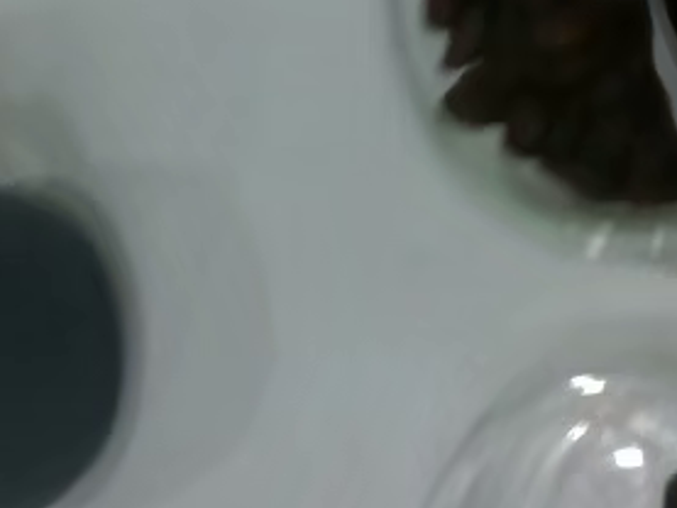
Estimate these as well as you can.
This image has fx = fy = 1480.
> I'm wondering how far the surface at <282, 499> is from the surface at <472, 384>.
approx 2.5 inches
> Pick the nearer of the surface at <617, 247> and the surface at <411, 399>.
Should be the surface at <617, 247>.
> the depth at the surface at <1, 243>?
14.5 inches.
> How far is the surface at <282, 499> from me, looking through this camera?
Close to 13.8 inches.
